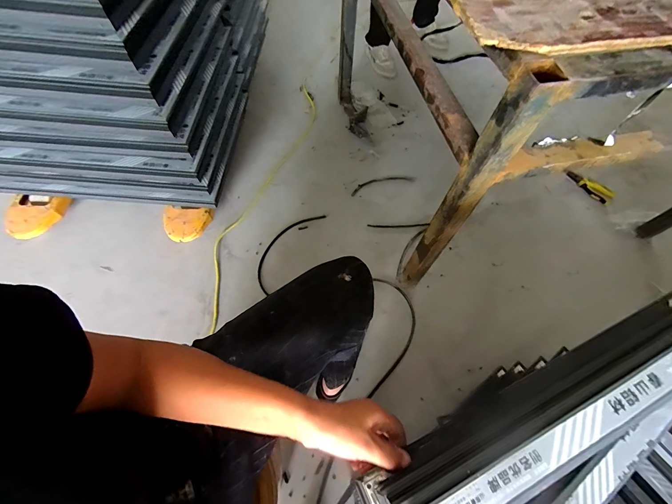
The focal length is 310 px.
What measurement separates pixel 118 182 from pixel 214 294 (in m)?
0.430

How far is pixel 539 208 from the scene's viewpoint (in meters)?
1.184

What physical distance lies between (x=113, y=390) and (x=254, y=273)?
75.3cm

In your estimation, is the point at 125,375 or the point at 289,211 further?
the point at 289,211

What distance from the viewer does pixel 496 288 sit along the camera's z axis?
3.379 ft

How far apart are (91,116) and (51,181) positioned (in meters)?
0.388

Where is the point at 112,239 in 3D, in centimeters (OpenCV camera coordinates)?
(-78.6, -4.3, 107.5)

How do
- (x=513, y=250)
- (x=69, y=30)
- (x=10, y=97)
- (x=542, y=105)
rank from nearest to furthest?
1. (x=542, y=105)
2. (x=69, y=30)
3. (x=10, y=97)
4. (x=513, y=250)

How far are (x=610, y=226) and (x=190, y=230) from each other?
1.534 meters

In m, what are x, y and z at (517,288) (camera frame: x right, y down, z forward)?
(0.615, 0.123, 1.034)

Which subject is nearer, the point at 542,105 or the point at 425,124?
the point at 542,105

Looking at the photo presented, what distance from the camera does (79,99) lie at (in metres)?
0.667

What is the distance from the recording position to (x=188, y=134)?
0.782 metres

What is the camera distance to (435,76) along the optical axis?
0.649m

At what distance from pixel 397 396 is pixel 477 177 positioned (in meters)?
0.628

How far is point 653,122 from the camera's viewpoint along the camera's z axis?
172.4 centimetres

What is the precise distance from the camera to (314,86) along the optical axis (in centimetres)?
150.0

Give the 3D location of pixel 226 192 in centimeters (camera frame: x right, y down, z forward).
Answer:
(-40.8, -22.0, 113.1)

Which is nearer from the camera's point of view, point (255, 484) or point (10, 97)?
point (255, 484)

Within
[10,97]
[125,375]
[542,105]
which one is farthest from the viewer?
[10,97]

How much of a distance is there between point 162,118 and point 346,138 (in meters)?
0.777

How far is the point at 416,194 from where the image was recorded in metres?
1.173

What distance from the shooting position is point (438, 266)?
3.516ft
